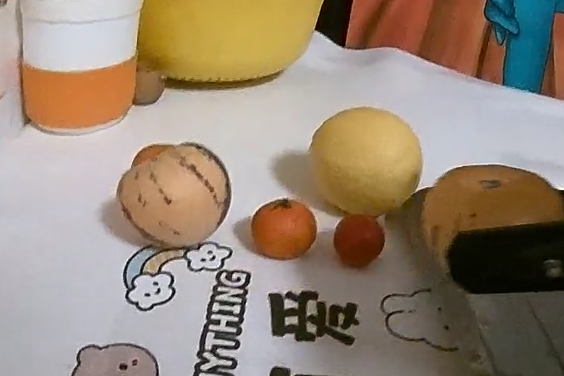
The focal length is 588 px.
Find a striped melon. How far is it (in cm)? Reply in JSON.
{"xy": [173, 195], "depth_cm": 23.1}
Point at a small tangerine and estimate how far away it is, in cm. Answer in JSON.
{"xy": [284, 229], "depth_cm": 25.7}
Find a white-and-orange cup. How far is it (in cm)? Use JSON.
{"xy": [78, 56], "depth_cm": 30.5}
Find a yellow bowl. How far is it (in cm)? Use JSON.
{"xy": [231, 21], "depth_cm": 37.4}
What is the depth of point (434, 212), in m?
0.18
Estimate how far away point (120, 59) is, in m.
0.33
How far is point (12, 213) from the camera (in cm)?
25.7
